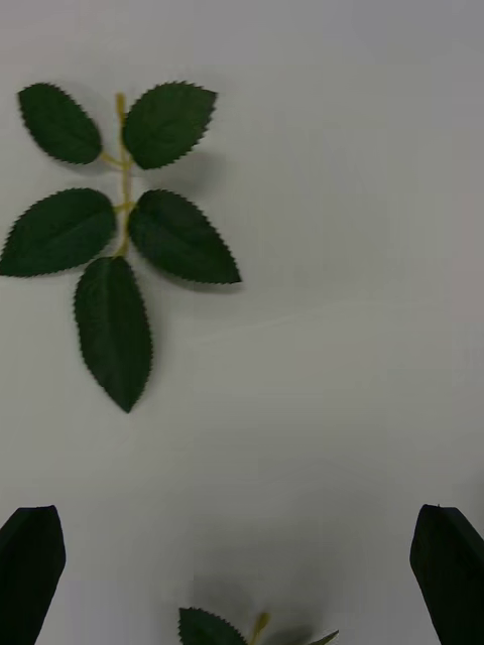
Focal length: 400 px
Ranking the spot at column 265, row 228 and the spot at column 365, row 597 by distance from the camera, which comes out farther?
Answer:
The spot at column 365, row 597
dist the spot at column 47, row 49 to the spot at column 365, row 597? In m, please.
Answer:
Around 0.337 metres
What's the camera's distance to the spot at column 117, row 267? In m, please.
Answer:
Around 0.185 metres
Find the real distance, not the image one, between the spot at column 117, row 267 and the spot at column 215, row 180. In m, please.
Answer:
Around 0.064 metres
Estimate the camera's range to the spot at column 215, row 180. In m, please.
Answer:
Around 0.196 metres
how far is it the spot at column 240, row 452 to the spot at column 296, row 319
In m, please.
Answer:
Around 0.077 metres
The spot at column 240, row 452 — depth? In m, please.
Answer:
Around 0.213 metres
